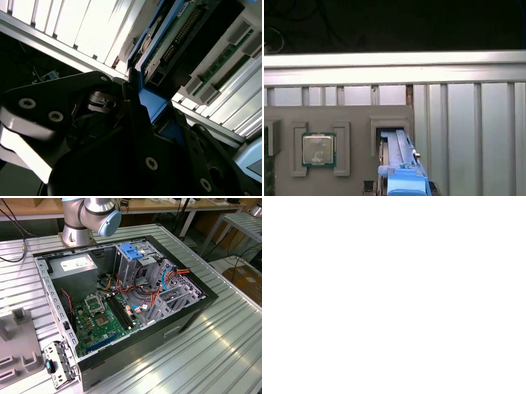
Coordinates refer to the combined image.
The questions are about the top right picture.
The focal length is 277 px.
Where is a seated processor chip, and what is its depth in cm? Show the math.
Location: (318, 150)
Edges: (302, 150), (335, 150)
Apparent span = 335 − 302 = 33 px
Actual span ≈ 3.6 cm
Depth = focal length × actual span / apparent span = 277 × 3.6 / 33 = 30.2 cm
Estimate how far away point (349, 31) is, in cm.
112.9
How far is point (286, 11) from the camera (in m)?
1.127
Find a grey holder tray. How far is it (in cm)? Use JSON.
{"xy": [353, 118], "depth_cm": 31.0}
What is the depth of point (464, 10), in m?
1.144
